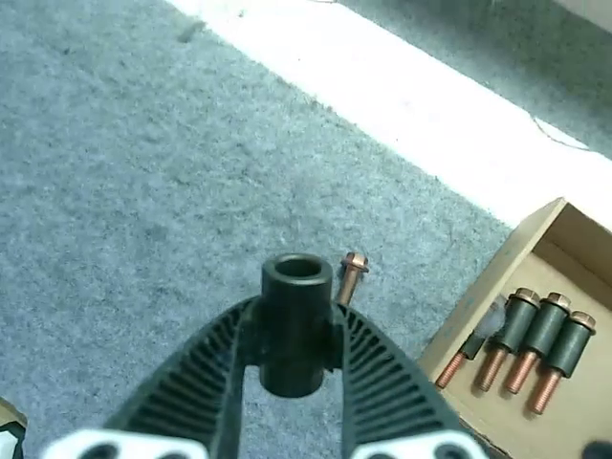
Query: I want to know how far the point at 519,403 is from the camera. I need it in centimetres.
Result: 28.8cm
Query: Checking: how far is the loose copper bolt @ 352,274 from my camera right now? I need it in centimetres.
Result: 29.6cm
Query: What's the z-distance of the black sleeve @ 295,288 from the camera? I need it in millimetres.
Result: 104mm
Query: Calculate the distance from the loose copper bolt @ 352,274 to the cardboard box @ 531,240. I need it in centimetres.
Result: 11.4cm
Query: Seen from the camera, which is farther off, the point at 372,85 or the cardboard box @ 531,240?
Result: the point at 372,85
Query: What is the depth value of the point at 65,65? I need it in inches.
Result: 13.4in
